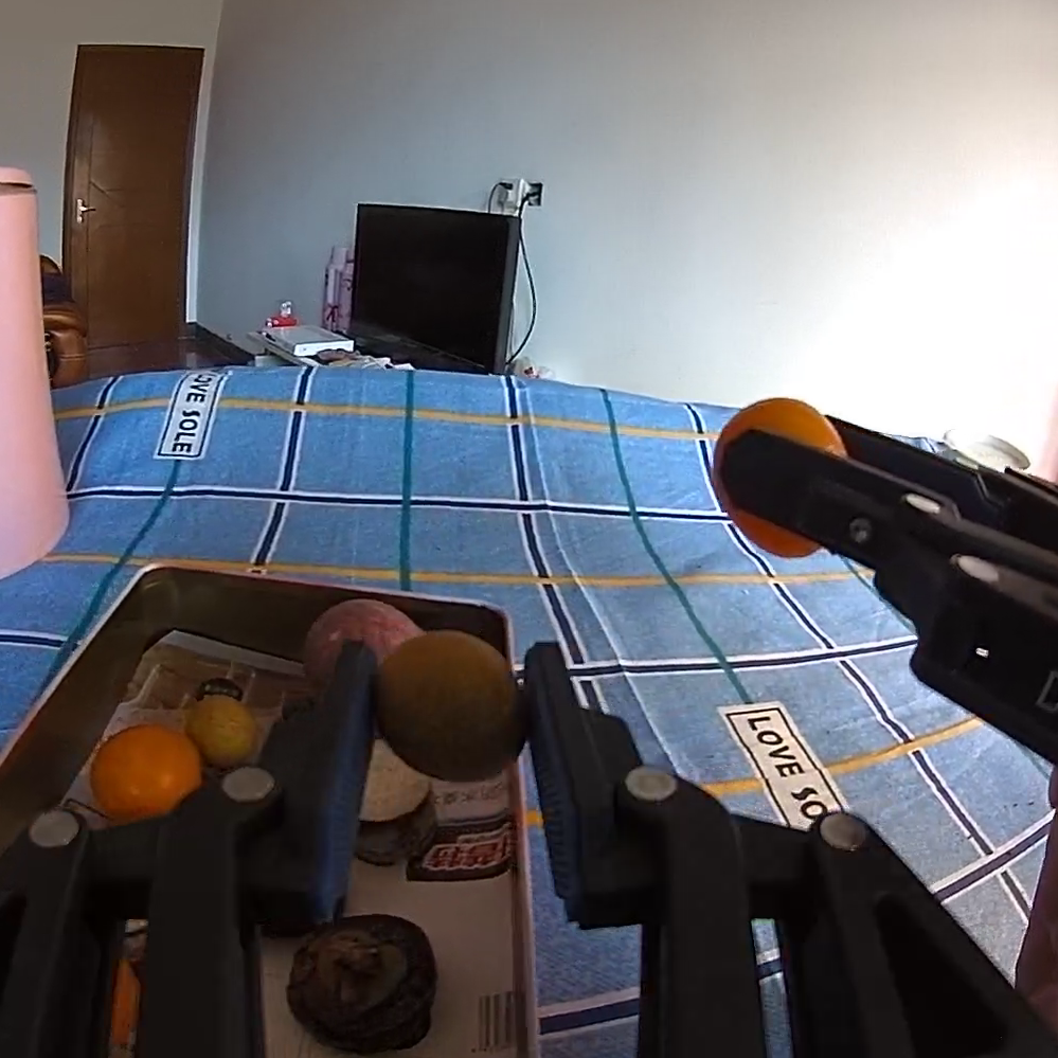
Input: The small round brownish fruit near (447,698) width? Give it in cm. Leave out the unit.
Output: 2.5
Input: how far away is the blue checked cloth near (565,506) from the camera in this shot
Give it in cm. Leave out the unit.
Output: 43.1
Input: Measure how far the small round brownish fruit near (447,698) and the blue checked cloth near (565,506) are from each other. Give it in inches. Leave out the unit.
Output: 13.3
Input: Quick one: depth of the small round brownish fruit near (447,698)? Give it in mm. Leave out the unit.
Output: 105
